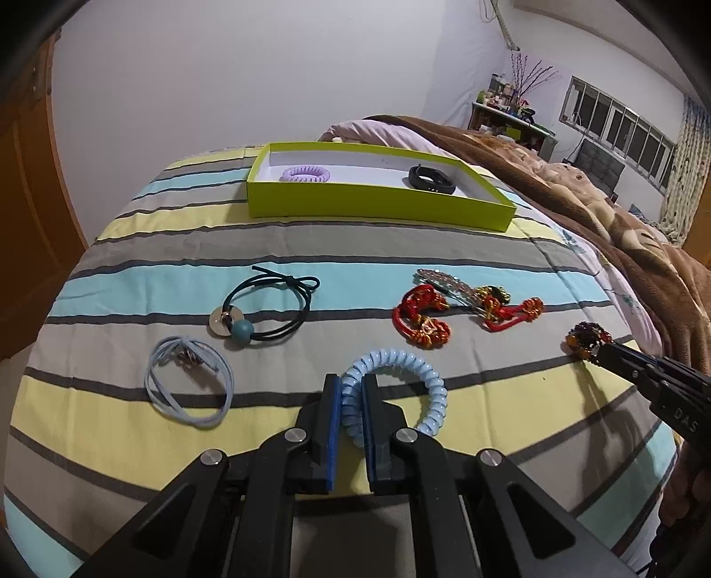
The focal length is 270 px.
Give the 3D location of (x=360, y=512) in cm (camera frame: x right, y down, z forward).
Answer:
(0.3, 8.5, 9.2)

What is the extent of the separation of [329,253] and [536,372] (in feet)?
0.561

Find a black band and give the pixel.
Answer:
(430, 178)

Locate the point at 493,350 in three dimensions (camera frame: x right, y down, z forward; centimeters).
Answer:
(9.1, 2.6, 15.9)

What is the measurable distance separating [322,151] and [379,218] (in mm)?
160

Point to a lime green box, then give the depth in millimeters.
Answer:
(377, 202), 230 millimeters

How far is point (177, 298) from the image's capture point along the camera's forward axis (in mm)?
153

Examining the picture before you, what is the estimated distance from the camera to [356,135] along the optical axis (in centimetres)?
61.5

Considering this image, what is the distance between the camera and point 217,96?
2.538 ft

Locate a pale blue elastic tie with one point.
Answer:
(189,382)

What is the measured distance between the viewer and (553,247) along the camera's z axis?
0.876 feet

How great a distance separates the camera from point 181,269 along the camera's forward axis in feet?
0.560

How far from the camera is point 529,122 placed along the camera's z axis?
1.579 m

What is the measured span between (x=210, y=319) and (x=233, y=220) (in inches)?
4.61

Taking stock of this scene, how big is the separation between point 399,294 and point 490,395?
87 millimetres

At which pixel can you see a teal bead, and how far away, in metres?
(241,332), 0.137 metres

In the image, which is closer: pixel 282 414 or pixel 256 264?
pixel 282 414

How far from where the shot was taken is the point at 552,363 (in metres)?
0.156

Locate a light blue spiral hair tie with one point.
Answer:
(401, 382)

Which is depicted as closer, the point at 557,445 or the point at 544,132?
the point at 557,445

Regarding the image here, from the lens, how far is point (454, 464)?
6.6 cm

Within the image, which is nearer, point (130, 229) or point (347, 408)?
point (347, 408)

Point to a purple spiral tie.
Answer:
(305, 174)
